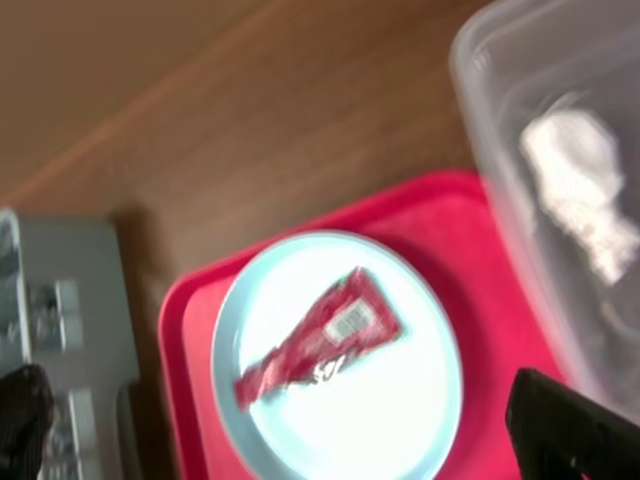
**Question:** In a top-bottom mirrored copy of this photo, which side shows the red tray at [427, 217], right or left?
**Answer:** right

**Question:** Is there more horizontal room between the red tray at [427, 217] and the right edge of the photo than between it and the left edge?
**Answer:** no

